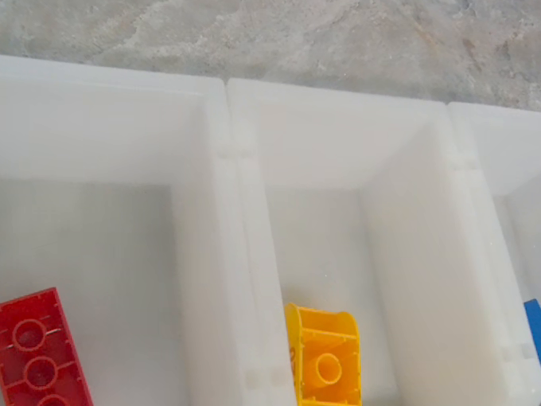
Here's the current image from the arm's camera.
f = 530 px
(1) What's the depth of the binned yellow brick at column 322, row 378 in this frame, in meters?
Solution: 0.238 m
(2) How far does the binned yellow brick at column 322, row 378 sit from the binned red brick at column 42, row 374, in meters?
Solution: 0.122 m
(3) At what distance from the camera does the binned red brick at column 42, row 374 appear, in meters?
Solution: 0.219 m
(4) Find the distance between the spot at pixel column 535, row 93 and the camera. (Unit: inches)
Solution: 18.0 in
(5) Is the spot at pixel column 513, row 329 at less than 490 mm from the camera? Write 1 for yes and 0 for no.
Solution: 1
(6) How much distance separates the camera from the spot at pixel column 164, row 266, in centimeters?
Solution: 27.7 cm
